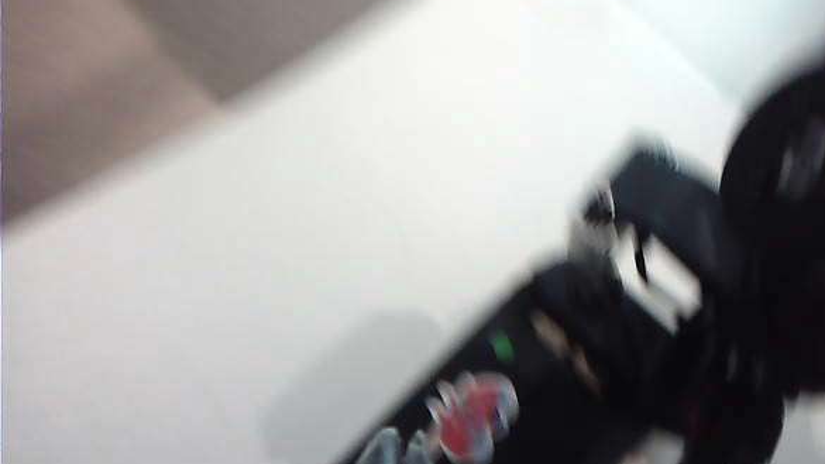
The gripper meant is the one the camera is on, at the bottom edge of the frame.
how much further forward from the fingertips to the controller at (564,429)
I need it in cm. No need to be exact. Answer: About 16 cm along the axis.
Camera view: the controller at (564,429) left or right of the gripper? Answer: Right, that's it.
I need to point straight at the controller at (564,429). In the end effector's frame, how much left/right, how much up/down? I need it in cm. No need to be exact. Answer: Move 6 cm right and 17 cm down.
